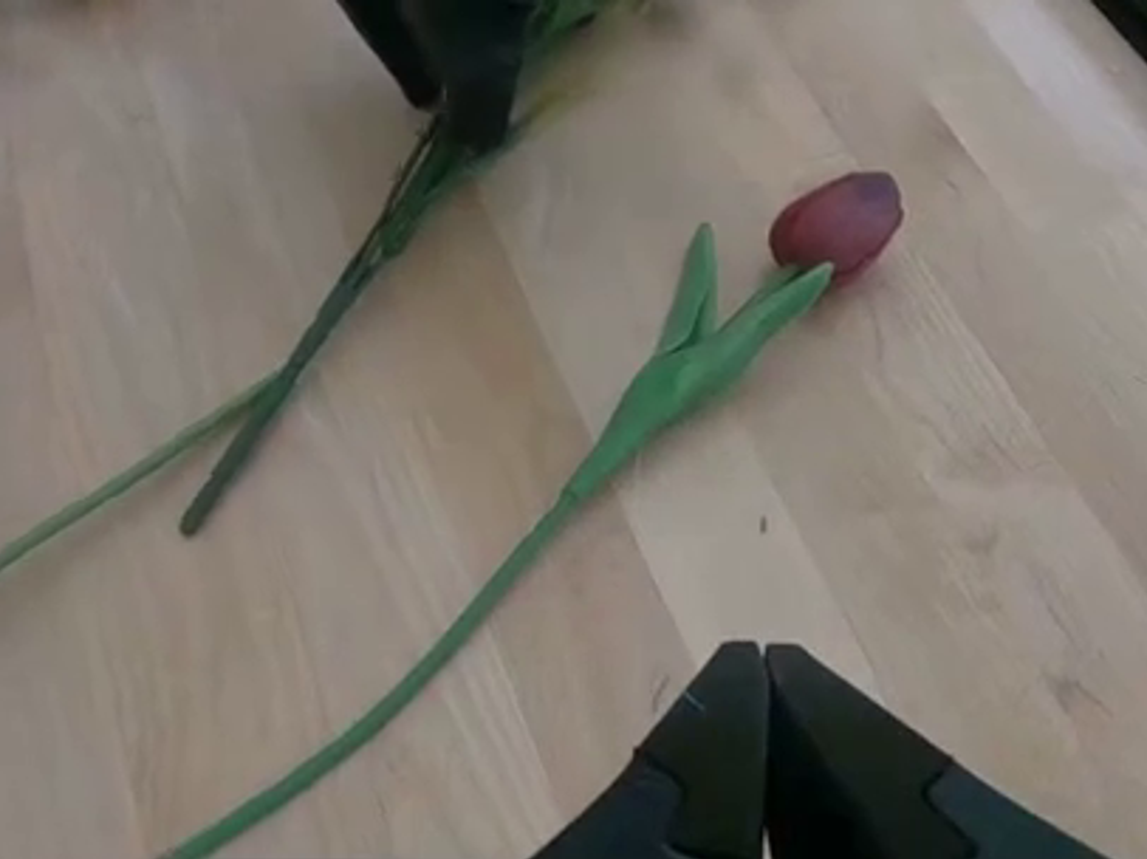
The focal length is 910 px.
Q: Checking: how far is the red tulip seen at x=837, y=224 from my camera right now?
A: roughly 29.3 centimeters
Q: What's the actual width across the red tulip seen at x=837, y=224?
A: roughly 3.0 centimeters
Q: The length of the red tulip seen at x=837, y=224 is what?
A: roughly 4.5 centimeters
